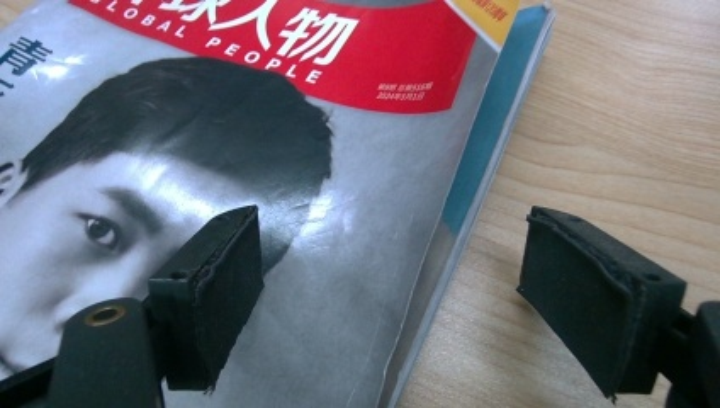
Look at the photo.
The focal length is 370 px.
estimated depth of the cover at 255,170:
12.4 centimetres.
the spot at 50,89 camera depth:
14.4 centimetres.
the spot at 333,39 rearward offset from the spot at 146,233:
4.1 centimetres.
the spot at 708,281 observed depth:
10.7 centimetres.
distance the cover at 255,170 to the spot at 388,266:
5.5 centimetres.
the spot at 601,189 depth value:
12.1 centimetres.
